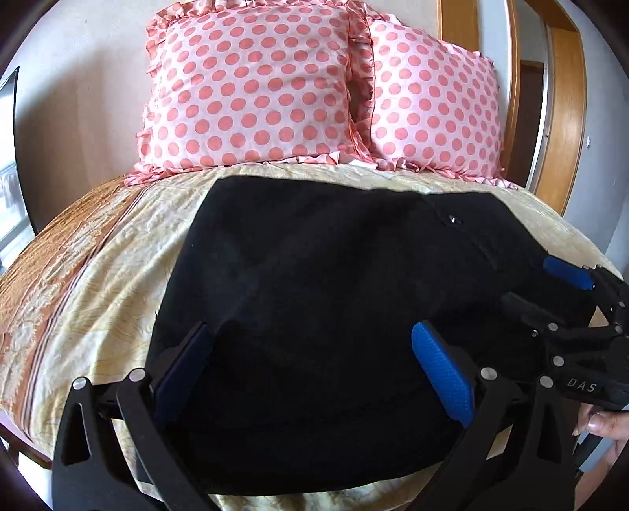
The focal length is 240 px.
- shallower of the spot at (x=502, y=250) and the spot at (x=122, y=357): The spot at (x=122, y=357)
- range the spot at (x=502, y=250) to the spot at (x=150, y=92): 0.725 m
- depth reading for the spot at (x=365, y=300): 0.127 m
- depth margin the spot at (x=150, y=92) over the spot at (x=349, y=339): 0.275 m
